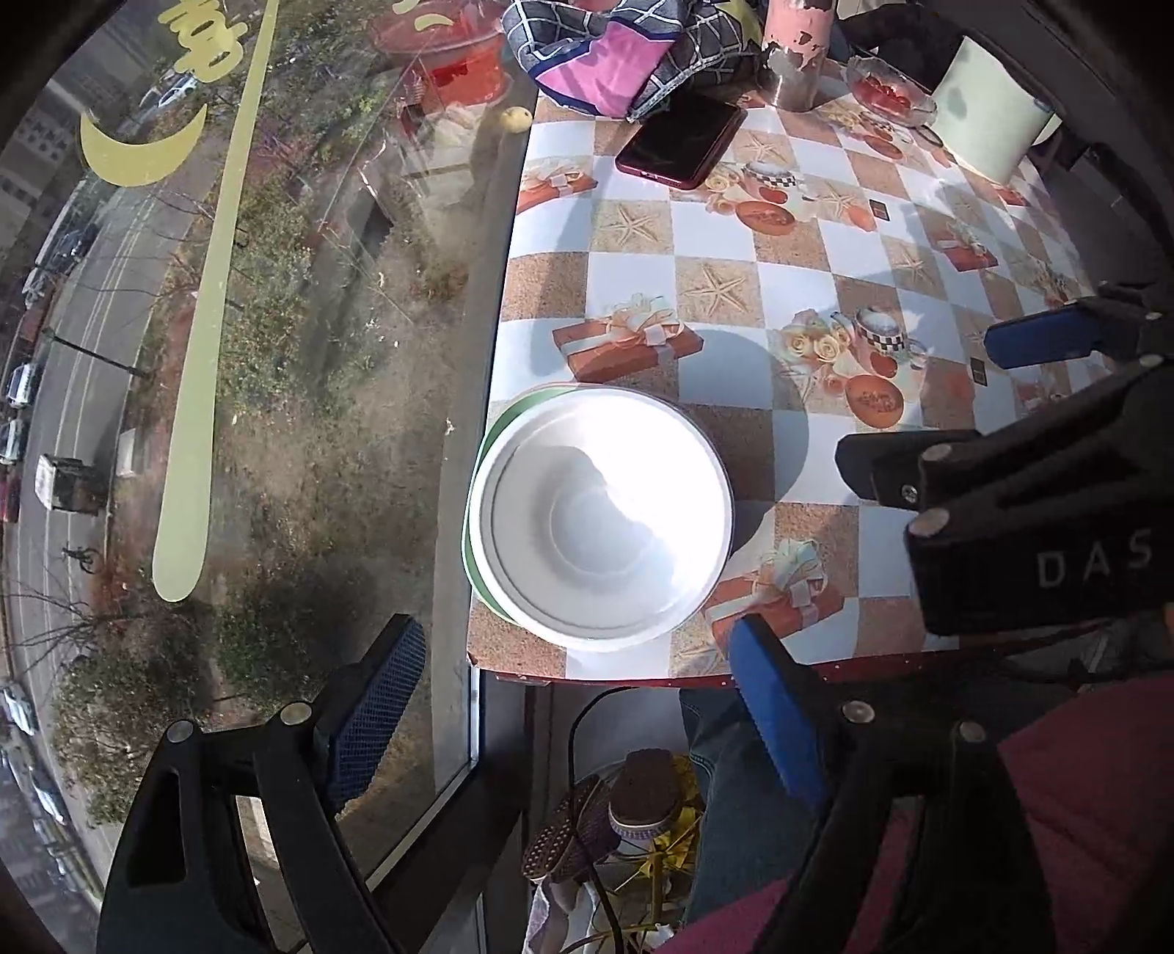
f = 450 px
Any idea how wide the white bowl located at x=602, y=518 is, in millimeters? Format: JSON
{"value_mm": 133}
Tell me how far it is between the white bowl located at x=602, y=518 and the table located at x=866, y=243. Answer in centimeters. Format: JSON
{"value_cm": 30.6}
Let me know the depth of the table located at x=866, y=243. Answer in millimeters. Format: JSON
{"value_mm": 264}
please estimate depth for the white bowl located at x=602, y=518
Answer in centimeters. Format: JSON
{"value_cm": 25.0}
